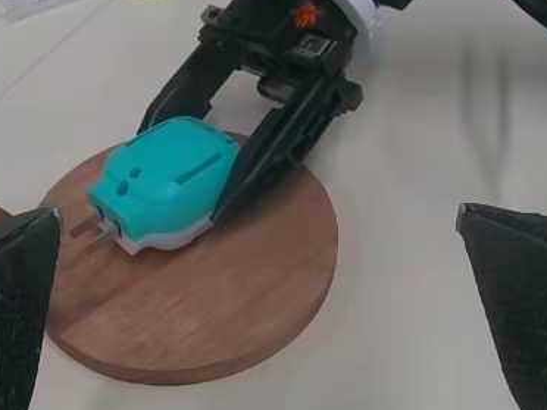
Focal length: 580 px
Query: Depth reading at pixel (371, 168)?
Result: ~28.5 cm
Query: Depth reading at pixel (477, 184)?
Result: ~27.9 cm
Query: Depth reading at pixel (238, 306)?
Result: ~21.8 cm
Query: Depth reading at pixel (100, 36)?
Result: ~39.2 cm
